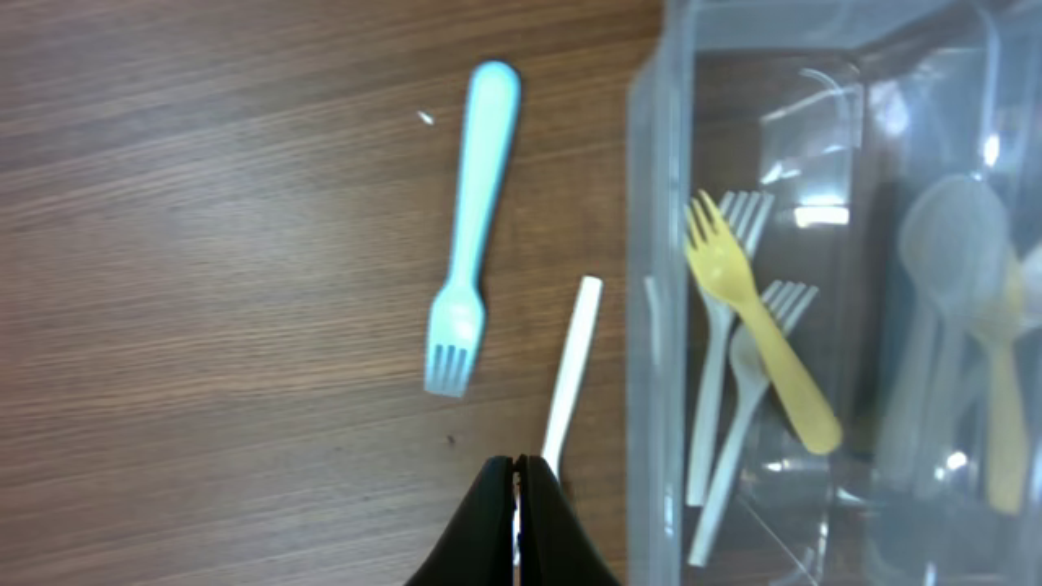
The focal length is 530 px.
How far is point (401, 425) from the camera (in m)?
0.278
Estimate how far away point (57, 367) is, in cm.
26.8
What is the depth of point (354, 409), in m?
0.275
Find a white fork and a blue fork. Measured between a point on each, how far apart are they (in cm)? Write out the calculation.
White fork: pixel (746, 205), depth ≈ 25.8 cm
Blue fork: pixel (453, 326), depth ≈ 26.2 cm
Difference in the image plane ≈ 15.5 cm
Depth difference = 26.2 - 25.8 = 0.4 cm
Distance = √(difference in the image plane² + depth difference²) = √(15.5² + 0.4²) = 15.5 cm
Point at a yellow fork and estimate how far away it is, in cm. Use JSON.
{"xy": [718, 261], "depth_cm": 26.0}
